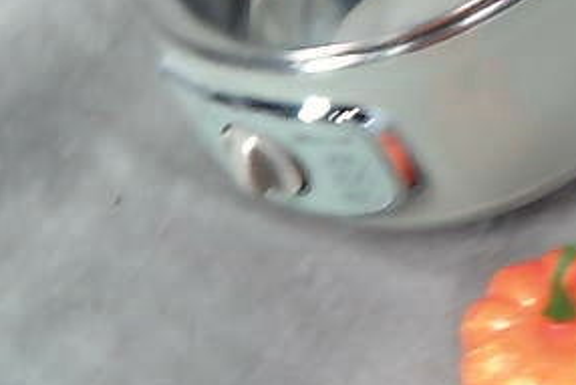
**which one is shorter in length in real life, the orange pumpkin or the knob?**
the knob

**Moving the knob toward the orange pumpkin: up or down, as seen in the picture?**
down

**Does the pot at column 411, row 37 appear to the left or to the right of the knob in the frame?**
right

**Moving the orange pumpkin toward the pot at column 411, row 37: up or down, as seen in the picture?**
up

